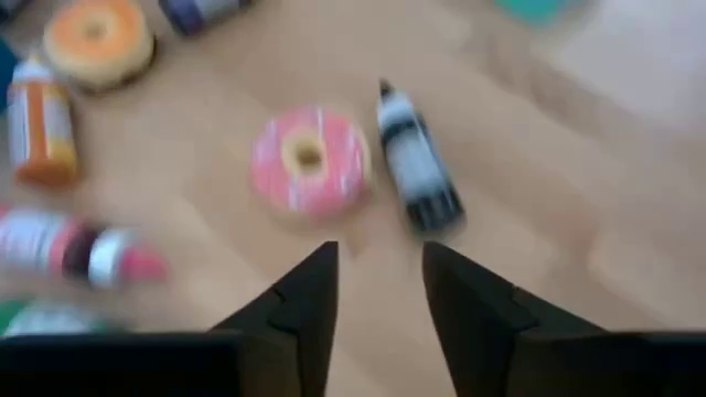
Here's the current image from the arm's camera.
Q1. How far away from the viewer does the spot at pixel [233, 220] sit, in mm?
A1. 249 millimeters

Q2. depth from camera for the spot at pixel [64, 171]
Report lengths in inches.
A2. 9.6 inches

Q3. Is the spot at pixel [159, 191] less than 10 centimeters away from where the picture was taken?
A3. No

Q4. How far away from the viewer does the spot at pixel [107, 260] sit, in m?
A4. 0.207 meters

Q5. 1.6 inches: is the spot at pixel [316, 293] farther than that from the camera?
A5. Yes

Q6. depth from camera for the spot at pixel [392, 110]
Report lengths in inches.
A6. 10.0 inches

